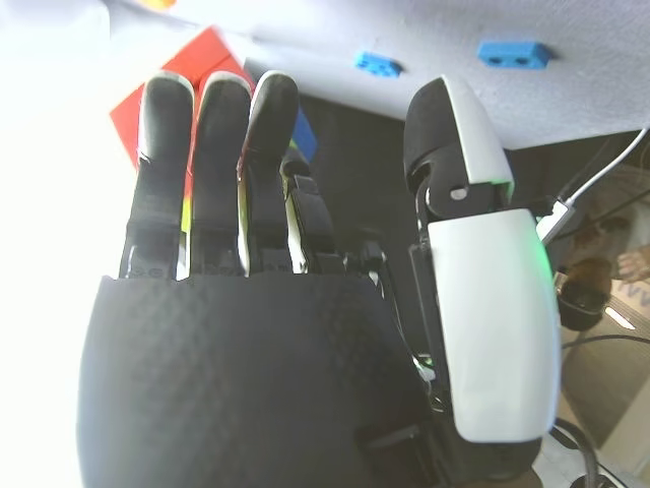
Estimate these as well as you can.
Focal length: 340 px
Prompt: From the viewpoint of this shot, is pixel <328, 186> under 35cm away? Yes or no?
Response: no

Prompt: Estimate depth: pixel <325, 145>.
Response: about 83.4cm

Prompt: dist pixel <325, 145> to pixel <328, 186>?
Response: about 9.8cm

